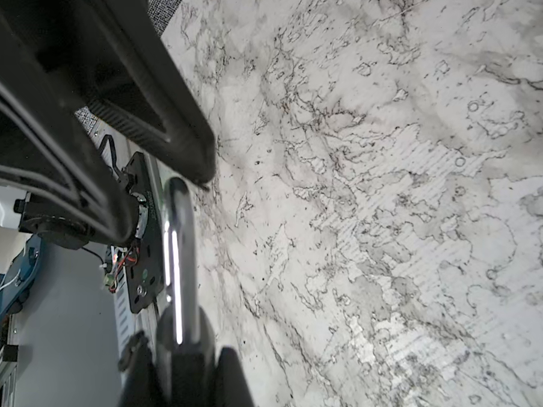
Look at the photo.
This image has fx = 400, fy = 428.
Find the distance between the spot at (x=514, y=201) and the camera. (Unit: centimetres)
22.9
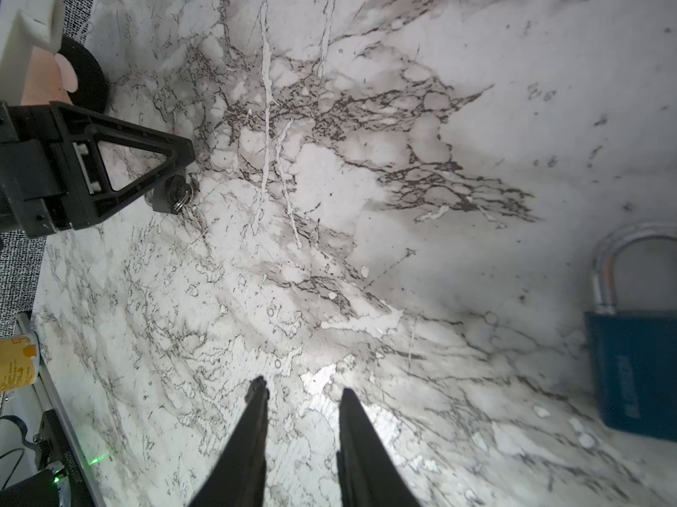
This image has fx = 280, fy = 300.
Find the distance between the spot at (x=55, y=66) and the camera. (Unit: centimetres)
24.3
